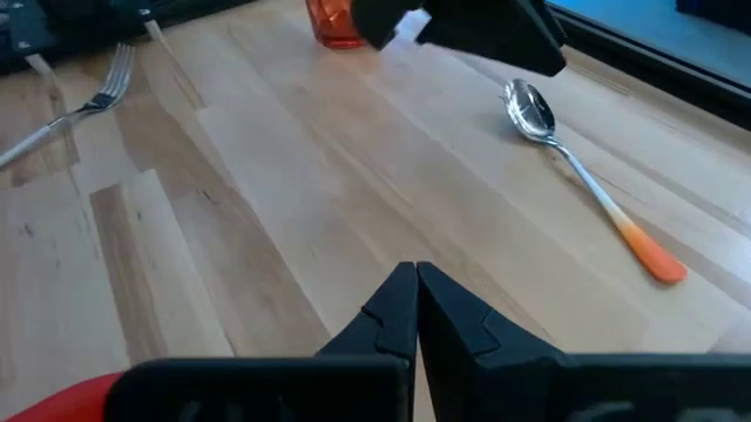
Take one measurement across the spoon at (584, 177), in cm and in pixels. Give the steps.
True size ≈ 16.7 cm
Opposite edges: (507, 86), (673, 283)
Apparent size = sqrt((673 - 507)^2 + (283 - 86)^2) = 258 px
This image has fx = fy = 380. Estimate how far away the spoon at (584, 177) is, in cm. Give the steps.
Distance from the camera = focal length * true size / apparent size = 380 * 16.7 / 258 = 24.6 cm
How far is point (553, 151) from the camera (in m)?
0.27
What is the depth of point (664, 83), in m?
0.30
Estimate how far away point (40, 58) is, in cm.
34.6
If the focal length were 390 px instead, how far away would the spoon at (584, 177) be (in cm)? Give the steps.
Distance from the camera = focal length * true size / apparent size = 390 * 16.7 / 258 = 25.2 cm
